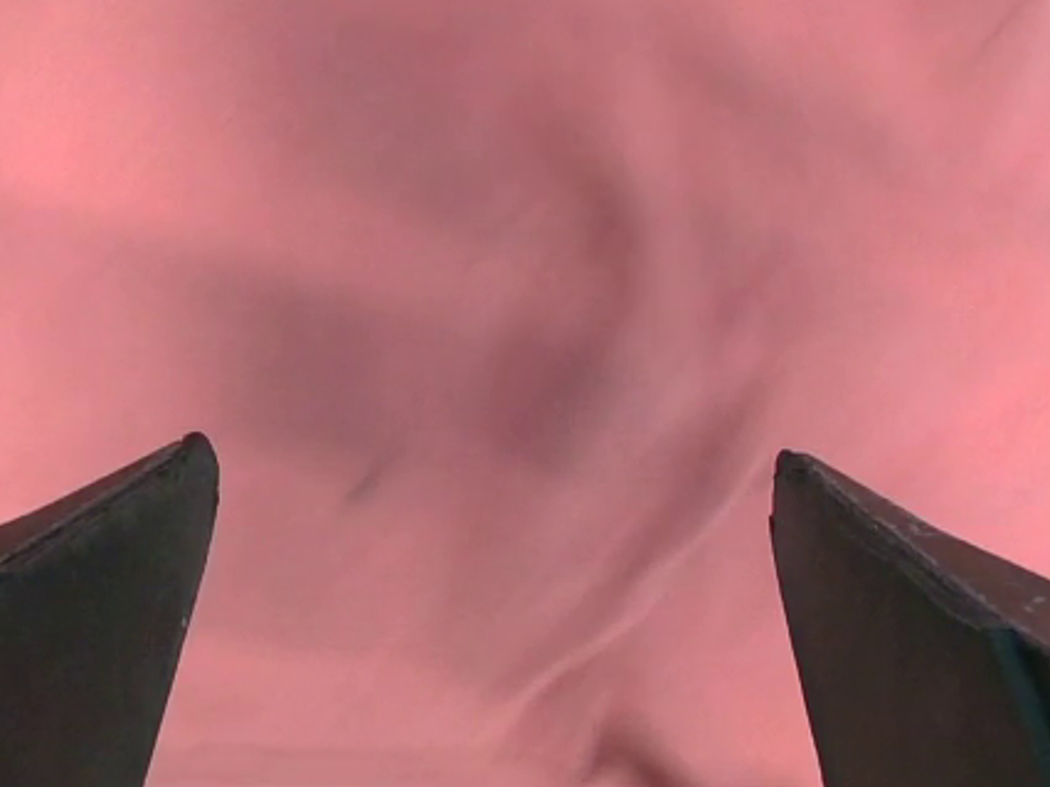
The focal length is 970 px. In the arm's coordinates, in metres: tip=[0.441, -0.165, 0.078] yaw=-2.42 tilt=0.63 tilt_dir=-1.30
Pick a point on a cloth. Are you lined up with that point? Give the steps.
Cloth: at (508, 144)
Going straight down, the gripper lands at: (412, 346)
Gap right in the picture ≈ 0.021 m
Gap up in the picture ≈ 0.042 m
Picture right, in the arm's axes = (cos(yaw), sin(yaw)) = (cos(-2.42), sin(-2.42)) = (-0.751, -0.661)
Picture up, in the arm's axes = (-sin(yaw), cos(yaw)) = (0.661, -0.751)
Move = gap right × picture right + gap up × picture up = 0.021 × (-0.751, -0.661) + 0.042 × (0.661, -0.751) = (0.012, -0.045) m
Goal = tip + move = (0.441, -0.165) + (0.012, -0.045) = (0.453, -0.210) m
Length of the move = √(0.012² + (-0.045)²) = 0.047 m
Lined up (within 0.02 m)? 0.047 ≥ 0.02, so no
